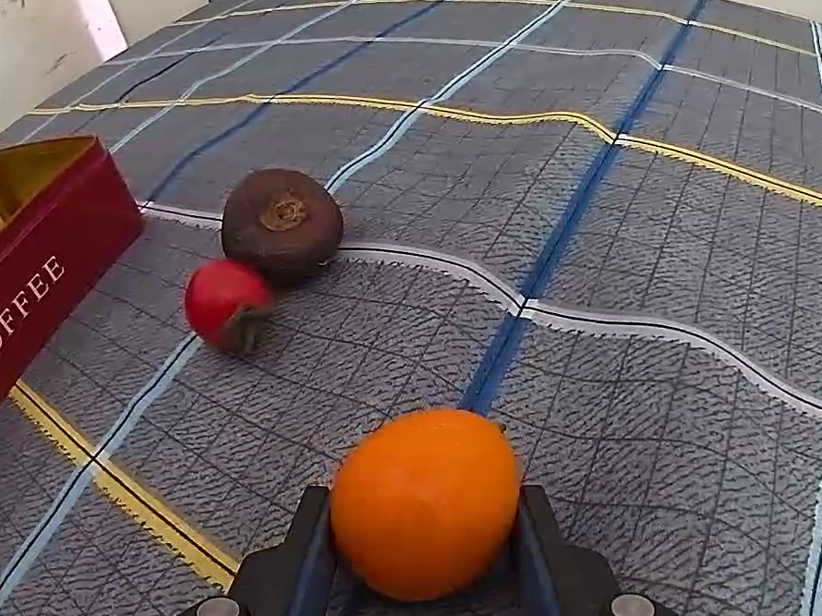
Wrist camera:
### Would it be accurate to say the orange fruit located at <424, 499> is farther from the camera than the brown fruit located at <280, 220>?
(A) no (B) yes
A

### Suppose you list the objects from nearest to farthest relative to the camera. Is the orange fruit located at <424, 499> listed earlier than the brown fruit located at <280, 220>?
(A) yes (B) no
A

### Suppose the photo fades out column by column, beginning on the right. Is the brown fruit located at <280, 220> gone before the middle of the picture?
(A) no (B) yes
A

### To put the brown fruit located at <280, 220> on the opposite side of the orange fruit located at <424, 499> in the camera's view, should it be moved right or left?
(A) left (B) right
B

